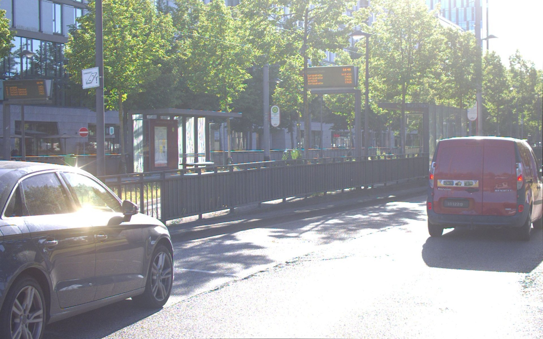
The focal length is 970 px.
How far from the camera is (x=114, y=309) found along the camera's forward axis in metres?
8.55

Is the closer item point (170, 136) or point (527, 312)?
point (527, 312)

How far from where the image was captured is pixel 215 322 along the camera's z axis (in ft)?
28.7

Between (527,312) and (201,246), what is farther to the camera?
(201,246)

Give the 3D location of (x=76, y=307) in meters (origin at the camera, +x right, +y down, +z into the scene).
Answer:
(-1.47, 1.07, 7.38)

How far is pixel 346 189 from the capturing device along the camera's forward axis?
83.4 feet

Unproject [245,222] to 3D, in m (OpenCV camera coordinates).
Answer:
(-0.45, 1.03, 17.75)

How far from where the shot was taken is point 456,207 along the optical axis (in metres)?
16.1

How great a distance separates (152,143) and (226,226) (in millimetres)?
24560

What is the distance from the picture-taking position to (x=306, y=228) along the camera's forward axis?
60.6 ft

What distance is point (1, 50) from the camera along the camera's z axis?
30373 mm

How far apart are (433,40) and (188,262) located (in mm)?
24019

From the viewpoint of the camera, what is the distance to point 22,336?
22.0 feet

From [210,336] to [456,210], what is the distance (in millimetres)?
8807

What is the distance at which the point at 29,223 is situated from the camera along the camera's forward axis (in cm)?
684

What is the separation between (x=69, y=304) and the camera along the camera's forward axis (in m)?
7.34

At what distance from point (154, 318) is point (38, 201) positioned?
2.11m

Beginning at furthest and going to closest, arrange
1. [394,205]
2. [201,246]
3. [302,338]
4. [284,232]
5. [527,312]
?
1. [394,205]
2. [284,232]
3. [201,246]
4. [527,312]
5. [302,338]

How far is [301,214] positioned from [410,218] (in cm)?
278

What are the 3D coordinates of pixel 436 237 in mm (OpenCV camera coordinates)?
(2850, 1210, 16552)

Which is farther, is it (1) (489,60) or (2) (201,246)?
(1) (489,60)

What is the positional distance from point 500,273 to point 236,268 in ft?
11.1

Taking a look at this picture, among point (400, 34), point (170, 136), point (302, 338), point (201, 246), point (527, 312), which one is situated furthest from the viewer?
point (170, 136)
